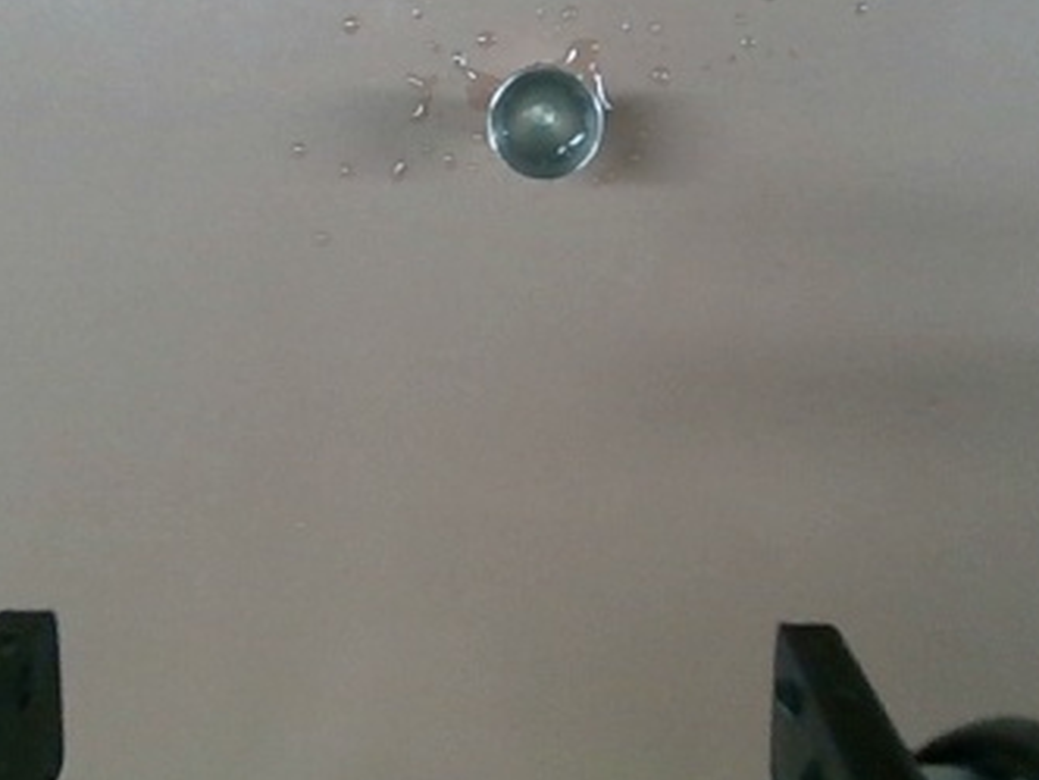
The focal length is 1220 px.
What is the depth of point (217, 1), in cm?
61.9
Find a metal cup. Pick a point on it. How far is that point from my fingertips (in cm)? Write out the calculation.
Where the fingertips would meet: pixel (418, 682), depth ≈ 16.4 cm
Metal cup: pixel (546, 117), depth ≈ 57.0 cm
Ahead = object depth - fingertip depth = 57.0 - 16.4 = 40.6 cm
Right of the fingertips ≈ 3.4 cm
Down from the fingertips ≈ -11.2 cm
Total distance = √(ahead² + right² + down²) = √(40.6² + 3.4² + (-11.2)²) = 42.3 cm
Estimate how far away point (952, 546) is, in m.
0.66
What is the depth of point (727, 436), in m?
0.65
